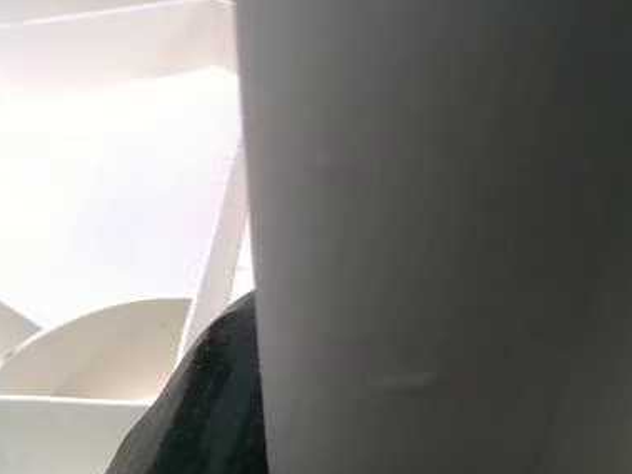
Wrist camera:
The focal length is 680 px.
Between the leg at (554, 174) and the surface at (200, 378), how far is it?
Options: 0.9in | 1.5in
1.5in
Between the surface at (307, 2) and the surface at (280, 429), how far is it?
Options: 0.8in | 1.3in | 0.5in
1.3in
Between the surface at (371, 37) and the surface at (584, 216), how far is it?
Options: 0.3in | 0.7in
0.7in
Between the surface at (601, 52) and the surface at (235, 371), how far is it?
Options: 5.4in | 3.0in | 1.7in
1.7in
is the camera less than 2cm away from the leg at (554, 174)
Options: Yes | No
No
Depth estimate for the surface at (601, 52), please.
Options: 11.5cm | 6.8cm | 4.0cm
4.0cm
